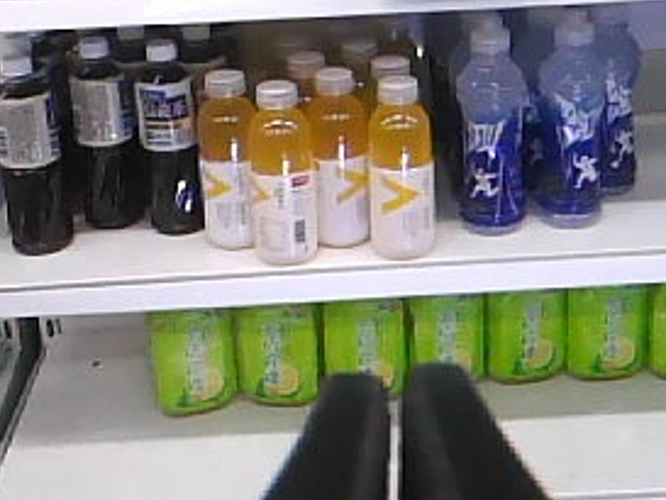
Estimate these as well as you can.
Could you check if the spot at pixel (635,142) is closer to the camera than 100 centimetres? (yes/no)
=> no
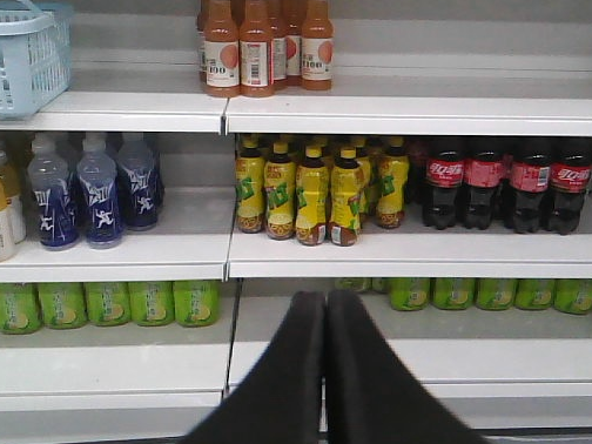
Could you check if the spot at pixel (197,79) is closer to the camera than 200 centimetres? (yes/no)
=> yes
